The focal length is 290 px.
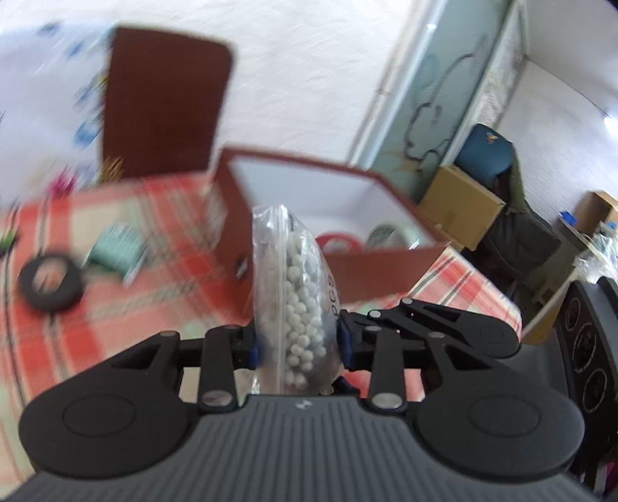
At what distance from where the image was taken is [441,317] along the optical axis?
176 millimetres

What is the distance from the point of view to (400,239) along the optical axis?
1.228ft

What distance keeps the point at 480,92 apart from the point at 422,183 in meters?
0.64

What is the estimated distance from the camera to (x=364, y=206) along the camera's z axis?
0.49 metres

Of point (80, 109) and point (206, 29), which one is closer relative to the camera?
point (80, 109)

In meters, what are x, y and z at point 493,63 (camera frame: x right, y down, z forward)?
(1.029, -0.992, 1.034)

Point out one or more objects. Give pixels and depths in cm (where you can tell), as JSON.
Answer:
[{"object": "small green packet", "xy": [115, 249], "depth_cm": 24.4}, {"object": "red tape roll", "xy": [340, 243]}, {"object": "tan carton", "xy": [459, 205], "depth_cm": 119.9}, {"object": "clear tape roll", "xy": [389, 237]}]

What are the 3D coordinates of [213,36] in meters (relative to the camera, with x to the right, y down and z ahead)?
(-0.135, -0.328, 0.340)

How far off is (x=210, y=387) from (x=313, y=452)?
32mm

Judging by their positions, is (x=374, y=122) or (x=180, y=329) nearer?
(x=180, y=329)

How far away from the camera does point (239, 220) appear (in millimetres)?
259

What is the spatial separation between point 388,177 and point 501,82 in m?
1.27

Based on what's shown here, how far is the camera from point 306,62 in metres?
0.49

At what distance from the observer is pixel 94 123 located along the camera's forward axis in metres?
0.29

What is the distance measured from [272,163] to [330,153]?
0.43 m

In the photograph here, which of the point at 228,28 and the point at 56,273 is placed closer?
the point at 56,273

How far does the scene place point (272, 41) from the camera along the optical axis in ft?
1.35

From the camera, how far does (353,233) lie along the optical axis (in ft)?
1.57
